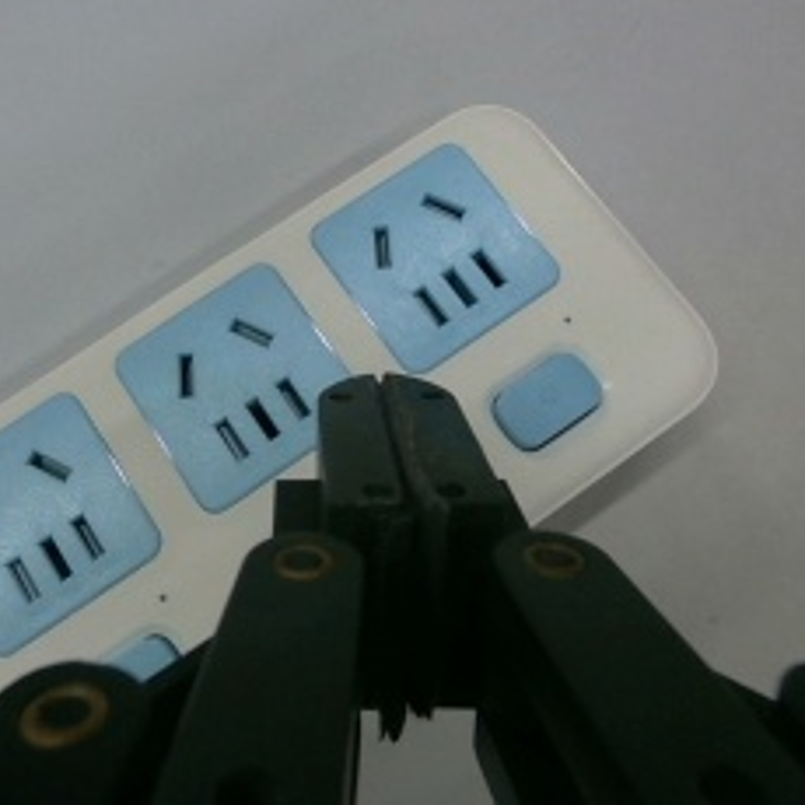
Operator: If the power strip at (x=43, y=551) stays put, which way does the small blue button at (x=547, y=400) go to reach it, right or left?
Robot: left
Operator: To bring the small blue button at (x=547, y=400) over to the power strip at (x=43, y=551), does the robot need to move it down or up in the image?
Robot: down
